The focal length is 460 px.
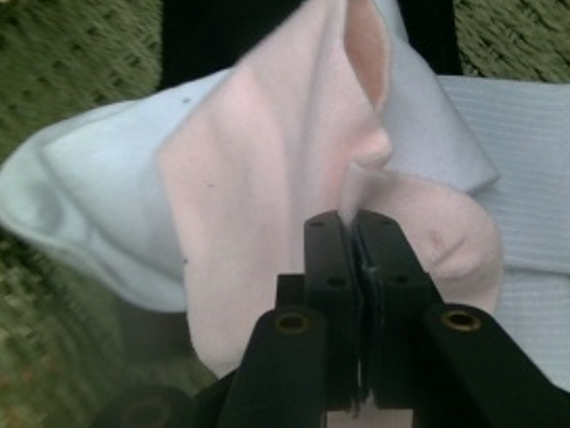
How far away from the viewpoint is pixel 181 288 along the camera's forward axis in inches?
6.53

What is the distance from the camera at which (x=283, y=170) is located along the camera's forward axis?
4.98 inches

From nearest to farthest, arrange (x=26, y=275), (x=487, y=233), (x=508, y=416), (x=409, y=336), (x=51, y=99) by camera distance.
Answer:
(x=508, y=416)
(x=409, y=336)
(x=487, y=233)
(x=26, y=275)
(x=51, y=99)

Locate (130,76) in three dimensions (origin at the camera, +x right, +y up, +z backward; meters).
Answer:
(-0.067, 0.060, -0.203)

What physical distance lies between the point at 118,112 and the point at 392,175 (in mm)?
102

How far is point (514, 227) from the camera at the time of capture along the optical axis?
0.496 ft

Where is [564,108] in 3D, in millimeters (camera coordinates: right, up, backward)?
(100, 38, -158)

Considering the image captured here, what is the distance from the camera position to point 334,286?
8.1cm

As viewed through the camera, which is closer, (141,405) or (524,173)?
(141,405)

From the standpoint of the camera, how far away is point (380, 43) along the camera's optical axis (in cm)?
11.6

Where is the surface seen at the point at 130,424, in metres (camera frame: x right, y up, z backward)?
(-0.018, -0.025, -0.055)

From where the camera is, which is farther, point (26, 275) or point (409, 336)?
point (26, 275)

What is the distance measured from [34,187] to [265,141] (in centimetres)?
9.8

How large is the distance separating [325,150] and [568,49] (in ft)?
0.406

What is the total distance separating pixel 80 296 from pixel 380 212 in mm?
139

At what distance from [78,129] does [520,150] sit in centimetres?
15.4

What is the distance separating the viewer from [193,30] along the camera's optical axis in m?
0.195

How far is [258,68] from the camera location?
127mm

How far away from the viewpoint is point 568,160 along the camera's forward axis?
154 mm

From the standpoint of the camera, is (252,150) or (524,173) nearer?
(252,150)

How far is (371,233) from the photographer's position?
95 millimetres

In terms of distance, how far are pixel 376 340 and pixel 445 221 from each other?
48 mm

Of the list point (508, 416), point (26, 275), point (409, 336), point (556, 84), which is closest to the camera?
point (508, 416)
